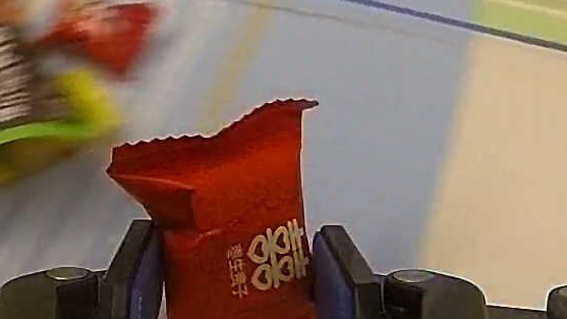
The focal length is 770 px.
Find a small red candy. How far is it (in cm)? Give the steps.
Location: (106, 33)
Edge pixels: (55, 9), (145, 44)
Apparent size = sqrt((145 - 55)^2 + (44 - 9)^2) = 97 px
Real size ≈ 3.2 cm
Distance = focal length * real size / apparent size = 770 * 3.2 / 97 = 25.4 cm
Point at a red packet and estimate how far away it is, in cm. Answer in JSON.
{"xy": [225, 199], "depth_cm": 13.4}
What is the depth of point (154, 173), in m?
0.141
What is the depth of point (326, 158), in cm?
21.5
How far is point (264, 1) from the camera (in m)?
0.260
